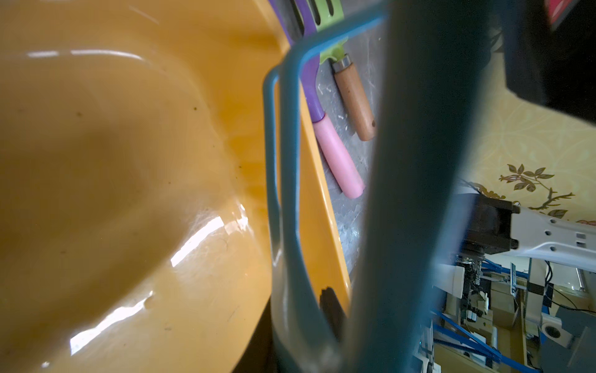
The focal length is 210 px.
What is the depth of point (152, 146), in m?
0.104
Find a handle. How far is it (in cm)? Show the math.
Location: (336, 153)
Endpoints: (327, 162), (348, 152)
Size in pixels = √((348 − 327)² + (162 − 152)²) = 23 px
True size ≈ 2.2 cm
Distance = focal length × true size ÷ size in pixels = 210 × 2.2 ÷ 23 = 20.1 cm
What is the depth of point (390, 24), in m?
0.066
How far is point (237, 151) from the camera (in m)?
0.133
